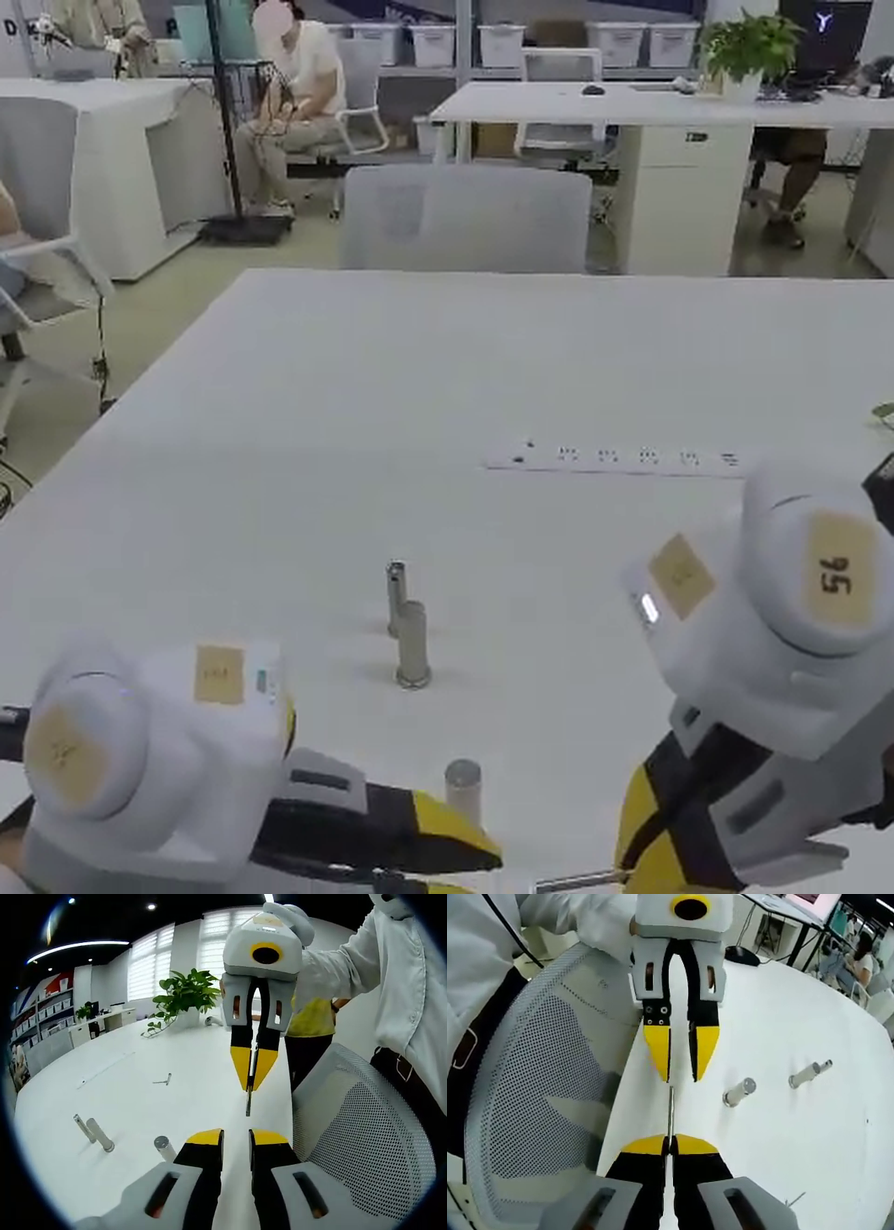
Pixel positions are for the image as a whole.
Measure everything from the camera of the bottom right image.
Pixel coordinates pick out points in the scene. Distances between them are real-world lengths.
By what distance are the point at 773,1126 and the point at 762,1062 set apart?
10.8cm

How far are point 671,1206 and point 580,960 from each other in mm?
356

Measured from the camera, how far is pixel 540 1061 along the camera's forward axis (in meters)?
0.18

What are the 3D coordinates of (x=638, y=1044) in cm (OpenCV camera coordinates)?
(-5.2, -2.9, 28.2)

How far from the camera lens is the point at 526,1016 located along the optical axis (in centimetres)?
15.4

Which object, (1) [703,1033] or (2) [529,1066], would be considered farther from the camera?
(2) [529,1066]

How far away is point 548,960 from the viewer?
174.9 cm

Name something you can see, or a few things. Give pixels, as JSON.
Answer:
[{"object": "cotter pin", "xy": [671, 1106]}]

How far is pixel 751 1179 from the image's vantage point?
0.637 ft

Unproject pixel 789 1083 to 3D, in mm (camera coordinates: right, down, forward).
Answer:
(205, 38, 256)

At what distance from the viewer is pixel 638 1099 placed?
0.24m

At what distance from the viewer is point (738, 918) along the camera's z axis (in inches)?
52.07

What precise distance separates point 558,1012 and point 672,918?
0.18m

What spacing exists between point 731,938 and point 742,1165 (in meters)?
2.16

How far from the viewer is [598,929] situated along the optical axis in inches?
6.69

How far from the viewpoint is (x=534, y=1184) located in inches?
5.46

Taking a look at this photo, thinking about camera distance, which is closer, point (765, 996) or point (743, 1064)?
point (743, 1064)

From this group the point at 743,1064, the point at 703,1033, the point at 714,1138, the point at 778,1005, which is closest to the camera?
the point at 703,1033
